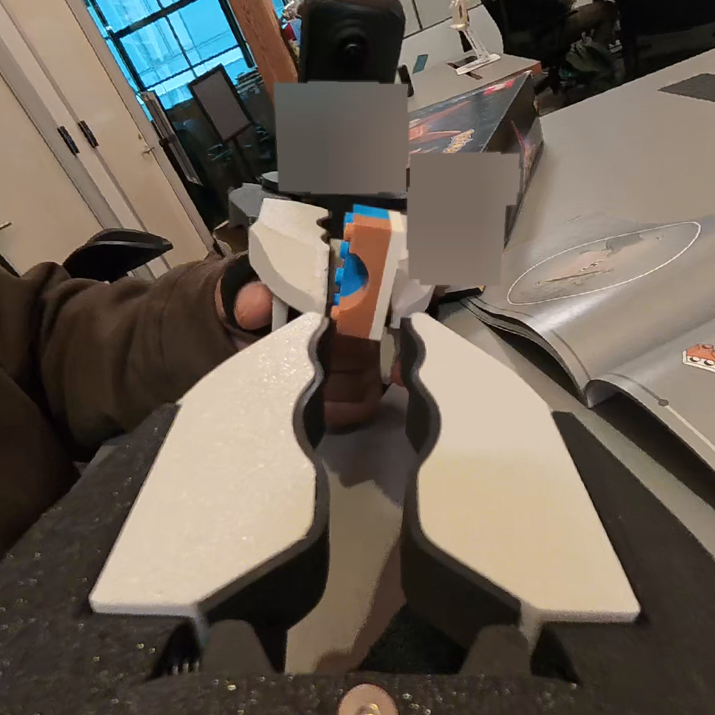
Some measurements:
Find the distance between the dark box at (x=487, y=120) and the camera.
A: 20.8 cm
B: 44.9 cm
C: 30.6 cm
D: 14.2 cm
B
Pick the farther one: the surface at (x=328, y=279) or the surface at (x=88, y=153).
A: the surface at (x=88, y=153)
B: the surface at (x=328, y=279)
A
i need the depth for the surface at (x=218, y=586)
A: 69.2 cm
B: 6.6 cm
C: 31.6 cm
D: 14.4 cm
B
